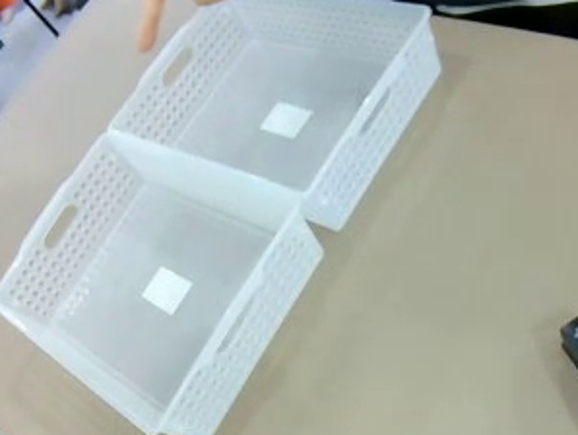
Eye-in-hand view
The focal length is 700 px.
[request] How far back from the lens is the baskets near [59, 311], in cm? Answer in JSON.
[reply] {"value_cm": 72.5}
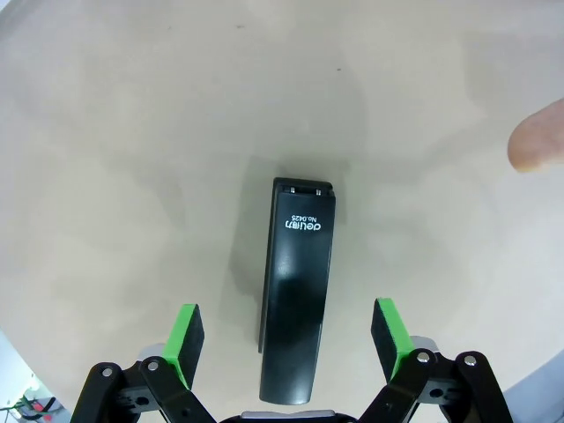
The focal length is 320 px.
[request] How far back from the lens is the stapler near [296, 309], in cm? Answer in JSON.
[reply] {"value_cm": 14.6}
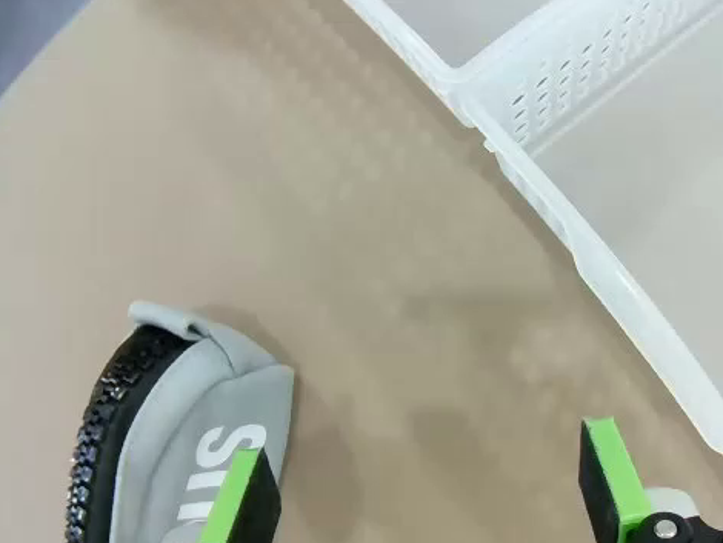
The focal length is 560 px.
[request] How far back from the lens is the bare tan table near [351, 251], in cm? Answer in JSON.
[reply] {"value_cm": 26.1}
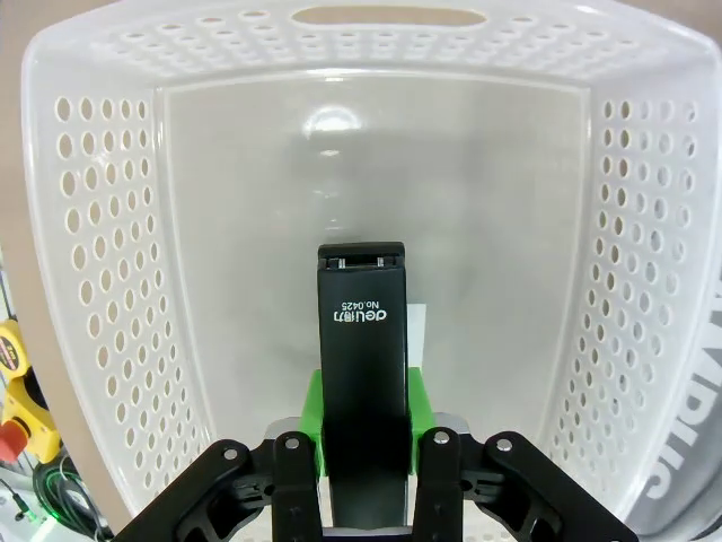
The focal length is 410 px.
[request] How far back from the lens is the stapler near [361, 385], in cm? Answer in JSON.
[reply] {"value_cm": 11.9}
